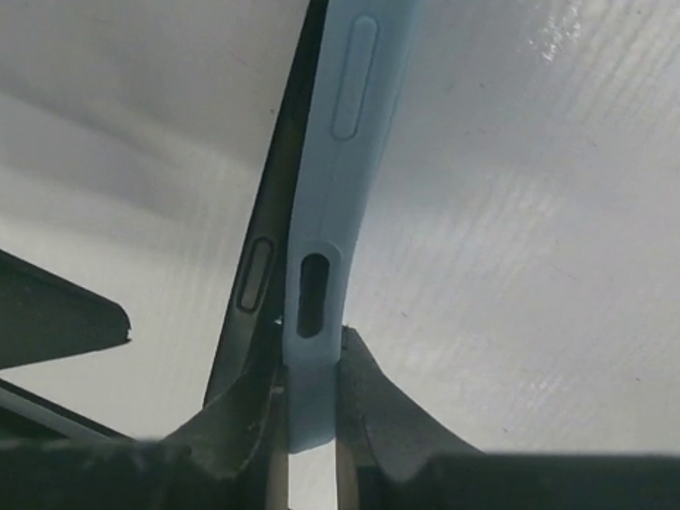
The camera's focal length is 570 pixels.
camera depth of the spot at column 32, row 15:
16.5 centimetres.
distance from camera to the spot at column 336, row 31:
8.0 centimetres.
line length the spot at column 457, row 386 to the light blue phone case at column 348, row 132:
13.8 centimetres.
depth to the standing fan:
Not in this picture.
